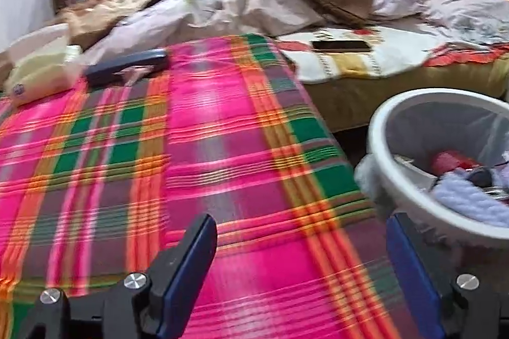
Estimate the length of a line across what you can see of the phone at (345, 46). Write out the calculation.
Physical size ~ 15.7 cm
Edge pixels: (312, 46), (370, 46)
Size in pixels = 370 - 312 = 58 px
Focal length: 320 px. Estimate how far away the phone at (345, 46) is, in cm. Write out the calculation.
Distance from the camera = focal length * physical size / size in pixels = 320 * 15.7 / 58 = 86.6 cm
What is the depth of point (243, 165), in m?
0.27
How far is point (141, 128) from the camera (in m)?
0.32
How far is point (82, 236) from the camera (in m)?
0.20
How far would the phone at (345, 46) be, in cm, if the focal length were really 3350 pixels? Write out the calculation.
Distance from the camera = focal length * physical size / size in pixels = 3350 * 15.7 / 58 = 906.8 cm
